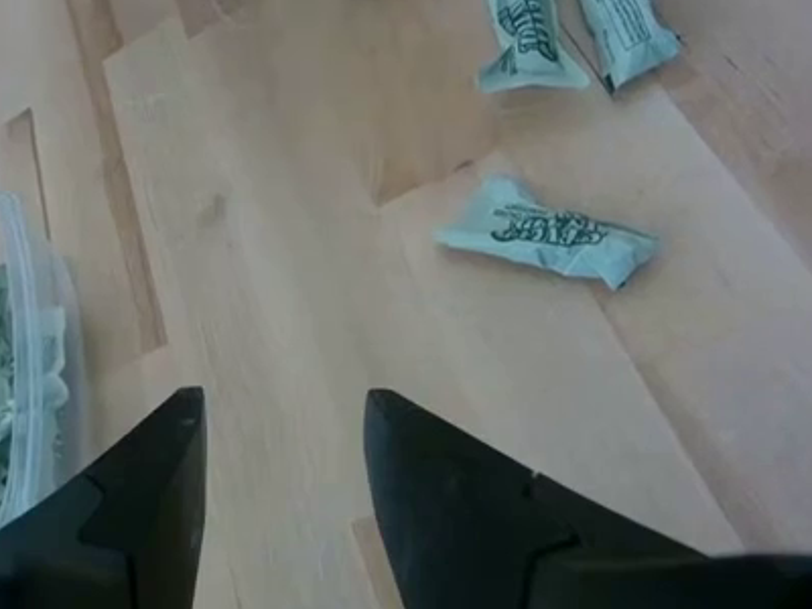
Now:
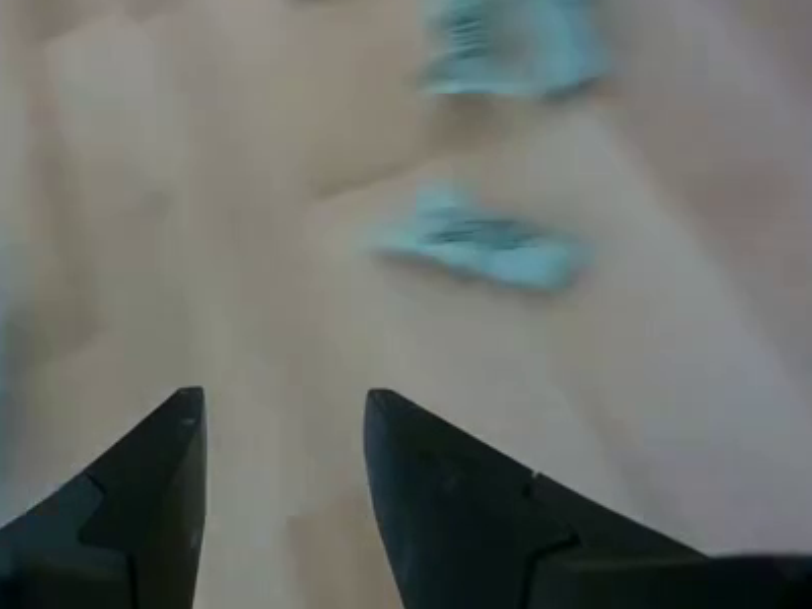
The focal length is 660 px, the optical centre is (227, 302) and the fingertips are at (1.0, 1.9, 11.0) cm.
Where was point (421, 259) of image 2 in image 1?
[485, 257]
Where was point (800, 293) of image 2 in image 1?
out of view
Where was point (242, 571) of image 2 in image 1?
[310, 574]
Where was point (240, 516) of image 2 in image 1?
[307, 518]
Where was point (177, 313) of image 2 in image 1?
[242, 317]
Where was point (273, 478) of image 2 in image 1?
[339, 479]
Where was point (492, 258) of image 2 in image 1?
[556, 255]
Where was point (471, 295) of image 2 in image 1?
[539, 291]
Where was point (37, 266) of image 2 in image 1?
[105, 277]
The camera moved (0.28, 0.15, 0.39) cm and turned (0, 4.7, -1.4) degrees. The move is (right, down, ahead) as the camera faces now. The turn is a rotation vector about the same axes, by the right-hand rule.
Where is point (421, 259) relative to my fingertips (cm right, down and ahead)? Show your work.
Match in image 1: (485, 257)
Lens distortion: small
With the camera's turn undone = (485, 257) rotated by (0, -4.7, 1.4) degrees = (425, 264)
Parallax in y = 264 - 259 = 5 px, too small to triangulate
Depth ~ 20.2 cm
Right of the camera = (x - centre x) * depth / focal length = (421 - 227) * 20.2 / 660 = 5.9 cm
Down from the camera = (y - centre y) * depth / focal length = (259 - 302) * 20.2 / 660 = -1.3 cm
Offset = (right, down, depth) - fingertips = (5.9, -1.3, 20.2) - (1.0, 1.9, 11.0) = (4.9, -3.2, 9.2) cm
Between the fingers? no
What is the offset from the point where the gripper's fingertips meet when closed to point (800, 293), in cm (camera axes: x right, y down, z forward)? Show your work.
Match in image 1: out of view, so can't triangulate
Depth ~ 16.2 cm
Right of the camera ~ 14.3 cm
Down from the camera ~ -0.2 cm
Offset = (right, down, depth) - fingertips = (14.3, -0.2, 16.2) - (1.0, 1.9, 11.0) = (13.3, -2.1, 5.2) cm
Between the fingers? no
